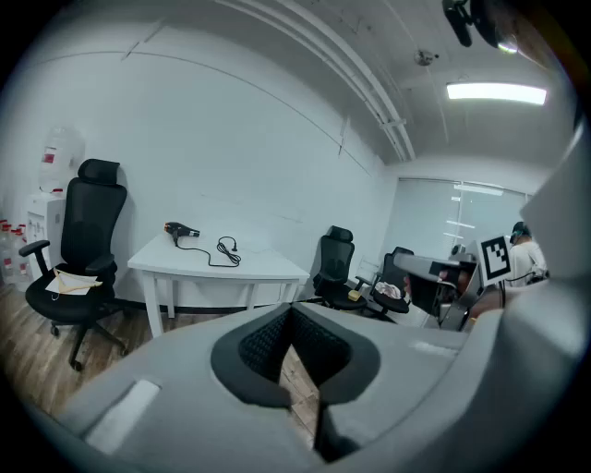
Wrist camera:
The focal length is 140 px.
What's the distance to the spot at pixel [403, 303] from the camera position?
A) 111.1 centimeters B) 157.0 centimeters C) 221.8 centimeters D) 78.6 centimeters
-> B)
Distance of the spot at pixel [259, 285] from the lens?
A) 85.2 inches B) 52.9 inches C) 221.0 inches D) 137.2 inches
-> B)
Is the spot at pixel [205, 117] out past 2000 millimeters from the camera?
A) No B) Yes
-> A)
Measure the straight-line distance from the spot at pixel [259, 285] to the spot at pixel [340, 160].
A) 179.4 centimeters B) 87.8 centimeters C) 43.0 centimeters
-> A)
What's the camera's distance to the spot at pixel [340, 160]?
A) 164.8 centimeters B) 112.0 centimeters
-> A)
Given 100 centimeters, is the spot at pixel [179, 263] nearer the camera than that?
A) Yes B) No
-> A)
